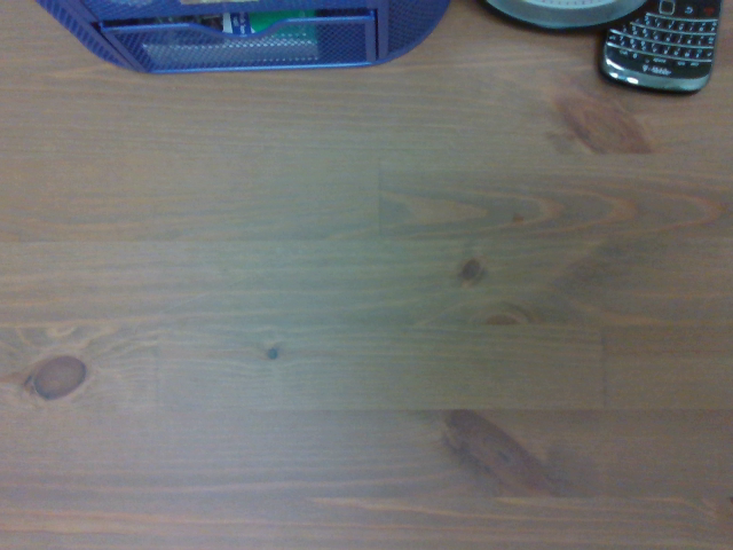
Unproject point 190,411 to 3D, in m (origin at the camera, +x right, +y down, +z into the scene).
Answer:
(-0.103, 0.083, 0.406)

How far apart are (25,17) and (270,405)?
293 millimetres

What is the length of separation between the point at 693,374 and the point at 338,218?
0.740 feet

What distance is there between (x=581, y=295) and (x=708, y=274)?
0.248 feet

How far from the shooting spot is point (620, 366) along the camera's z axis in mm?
404

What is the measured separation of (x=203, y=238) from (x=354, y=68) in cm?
14.3

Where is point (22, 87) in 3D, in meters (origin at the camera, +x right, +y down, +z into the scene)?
(-0.218, -0.114, 0.441)

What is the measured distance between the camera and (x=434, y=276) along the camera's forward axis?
16.32 inches

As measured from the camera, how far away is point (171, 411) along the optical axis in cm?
40.6

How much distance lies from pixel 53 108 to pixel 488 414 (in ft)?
1.069

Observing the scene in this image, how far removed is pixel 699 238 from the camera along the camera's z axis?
0.416 metres

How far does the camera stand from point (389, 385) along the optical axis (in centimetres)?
40.6

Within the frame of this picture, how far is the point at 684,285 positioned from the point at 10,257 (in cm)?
40.2

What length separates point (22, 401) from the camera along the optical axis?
40.9cm

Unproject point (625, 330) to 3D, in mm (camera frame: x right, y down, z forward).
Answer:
(150, 36, 408)

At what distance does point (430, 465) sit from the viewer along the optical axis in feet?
1.305

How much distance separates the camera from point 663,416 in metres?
0.400

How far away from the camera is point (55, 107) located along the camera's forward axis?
0.439 meters
